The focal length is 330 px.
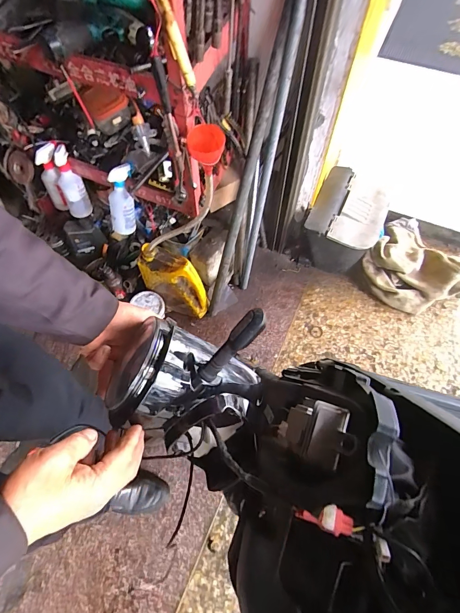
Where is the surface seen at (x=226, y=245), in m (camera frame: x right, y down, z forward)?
(-0.011, -0.202, 1.102)

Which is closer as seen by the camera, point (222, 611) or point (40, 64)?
point (40, 64)

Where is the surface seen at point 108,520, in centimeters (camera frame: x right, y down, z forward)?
(-35.7, 63.0, 98.3)

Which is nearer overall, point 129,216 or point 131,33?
point 131,33

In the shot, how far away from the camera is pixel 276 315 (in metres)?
1.304

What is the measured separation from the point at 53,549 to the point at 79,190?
1.087 metres

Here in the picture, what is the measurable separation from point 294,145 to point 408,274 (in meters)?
0.647

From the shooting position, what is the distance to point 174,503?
100.6 cm

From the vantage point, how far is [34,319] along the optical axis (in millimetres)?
388

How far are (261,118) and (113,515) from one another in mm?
1180

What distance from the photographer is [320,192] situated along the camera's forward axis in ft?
4.378

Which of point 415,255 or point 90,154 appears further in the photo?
point 415,255

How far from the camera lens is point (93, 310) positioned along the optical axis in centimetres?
42.5

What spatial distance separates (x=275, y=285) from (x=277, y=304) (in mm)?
81

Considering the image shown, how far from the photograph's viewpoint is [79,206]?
1.129 m

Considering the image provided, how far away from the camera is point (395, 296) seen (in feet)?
4.223

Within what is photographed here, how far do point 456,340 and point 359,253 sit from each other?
50.3cm

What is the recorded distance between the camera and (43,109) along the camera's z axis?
1158mm

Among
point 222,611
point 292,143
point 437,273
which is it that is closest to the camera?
point 222,611

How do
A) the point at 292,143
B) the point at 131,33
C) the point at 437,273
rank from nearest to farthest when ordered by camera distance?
the point at 131,33, the point at 292,143, the point at 437,273

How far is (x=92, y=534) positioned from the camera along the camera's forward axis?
97.2 cm

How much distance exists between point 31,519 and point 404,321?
1338 mm

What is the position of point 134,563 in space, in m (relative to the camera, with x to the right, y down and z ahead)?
(-0.269, 0.724, 0.940)
